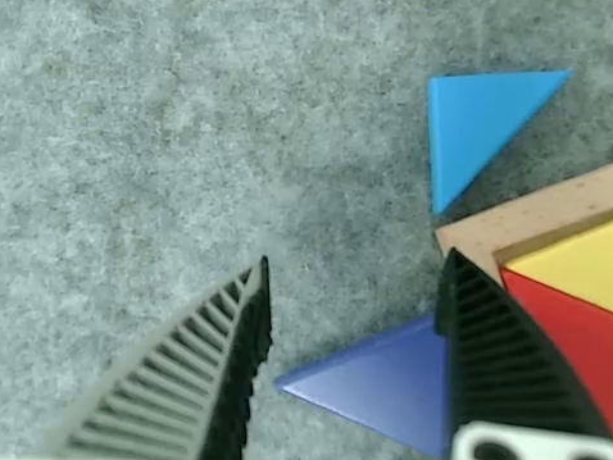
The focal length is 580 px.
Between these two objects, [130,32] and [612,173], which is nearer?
[612,173]

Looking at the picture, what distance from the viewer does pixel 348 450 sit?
0.157m

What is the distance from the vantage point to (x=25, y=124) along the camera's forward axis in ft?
0.556

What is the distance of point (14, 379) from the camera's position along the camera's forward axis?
0.170 m

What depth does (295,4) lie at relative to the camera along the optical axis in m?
0.159

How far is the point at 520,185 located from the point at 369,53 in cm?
5.4

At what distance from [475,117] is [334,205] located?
0.144 feet

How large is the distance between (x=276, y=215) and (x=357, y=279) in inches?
1.11

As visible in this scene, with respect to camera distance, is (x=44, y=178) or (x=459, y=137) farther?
(x=44, y=178)

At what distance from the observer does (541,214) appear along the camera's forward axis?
0.137 metres

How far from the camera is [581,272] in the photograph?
0.136 meters

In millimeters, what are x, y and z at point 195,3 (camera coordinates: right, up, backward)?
(-31, 64, -164)

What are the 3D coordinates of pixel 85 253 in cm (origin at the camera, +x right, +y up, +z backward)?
(-6.2, -0.6, -16.6)

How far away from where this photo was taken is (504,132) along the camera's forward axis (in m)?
0.140

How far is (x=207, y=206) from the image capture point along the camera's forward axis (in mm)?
162

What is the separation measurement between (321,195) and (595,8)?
0.089 m

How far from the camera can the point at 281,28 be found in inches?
6.30

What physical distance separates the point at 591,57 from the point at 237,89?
0.096 metres

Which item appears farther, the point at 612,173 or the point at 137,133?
the point at 137,133

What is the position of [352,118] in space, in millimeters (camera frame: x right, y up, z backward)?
(12, 31, -157)
